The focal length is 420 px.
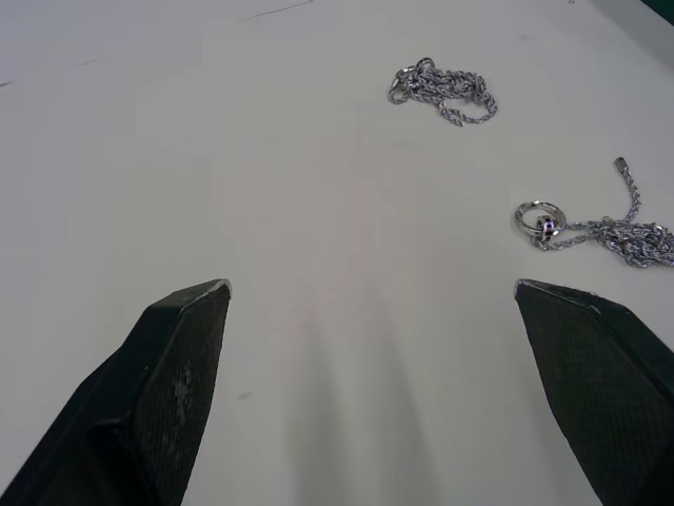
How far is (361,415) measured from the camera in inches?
5.59

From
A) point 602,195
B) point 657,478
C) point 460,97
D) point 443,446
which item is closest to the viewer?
point 657,478

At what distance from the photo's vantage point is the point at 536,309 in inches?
3.56

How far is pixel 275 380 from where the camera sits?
0.501 ft

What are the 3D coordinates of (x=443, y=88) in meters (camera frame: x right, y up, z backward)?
(0.057, 0.088, -0.224)

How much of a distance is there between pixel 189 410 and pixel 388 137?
0.173 meters

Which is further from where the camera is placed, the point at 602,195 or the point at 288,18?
the point at 288,18

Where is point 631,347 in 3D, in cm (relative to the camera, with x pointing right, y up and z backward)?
(4.6, -1.5, -6.4)

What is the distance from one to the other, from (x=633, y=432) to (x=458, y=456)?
7.5cm

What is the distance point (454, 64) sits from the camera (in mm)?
235

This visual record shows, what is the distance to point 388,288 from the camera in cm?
16.6

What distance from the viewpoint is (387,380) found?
0.481 feet

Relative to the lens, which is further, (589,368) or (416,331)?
(416,331)

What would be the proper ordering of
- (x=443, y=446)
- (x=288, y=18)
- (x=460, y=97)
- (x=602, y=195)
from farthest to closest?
(x=288, y=18), (x=460, y=97), (x=602, y=195), (x=443, y=446)

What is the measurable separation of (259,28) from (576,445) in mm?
299

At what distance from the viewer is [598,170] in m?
0.182

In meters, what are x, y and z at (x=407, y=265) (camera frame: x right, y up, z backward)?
(0.028, -0.006, -0.170)

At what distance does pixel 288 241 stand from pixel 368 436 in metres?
0.087

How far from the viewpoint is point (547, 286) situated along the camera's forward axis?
0.302ft

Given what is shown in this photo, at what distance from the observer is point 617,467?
65 mm

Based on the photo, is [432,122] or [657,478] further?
[432,122]

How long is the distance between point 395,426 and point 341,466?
22 mm

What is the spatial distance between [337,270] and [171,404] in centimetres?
11.3
